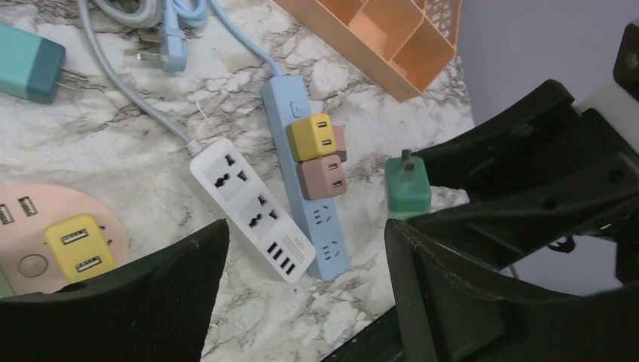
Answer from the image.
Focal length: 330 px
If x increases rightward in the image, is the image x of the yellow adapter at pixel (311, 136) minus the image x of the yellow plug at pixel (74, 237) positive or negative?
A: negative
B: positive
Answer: B: positive
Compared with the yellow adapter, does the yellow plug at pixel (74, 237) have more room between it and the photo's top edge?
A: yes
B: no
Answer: A: yes
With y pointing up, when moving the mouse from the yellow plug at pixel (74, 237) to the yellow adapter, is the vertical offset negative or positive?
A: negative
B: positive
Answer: B: positive
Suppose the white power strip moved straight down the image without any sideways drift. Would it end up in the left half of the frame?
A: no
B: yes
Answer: B: yes
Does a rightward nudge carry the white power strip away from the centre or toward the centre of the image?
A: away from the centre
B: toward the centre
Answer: B: toward the centre
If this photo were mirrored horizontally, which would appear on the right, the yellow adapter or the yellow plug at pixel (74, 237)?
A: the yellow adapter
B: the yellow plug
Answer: B: the yellow plug
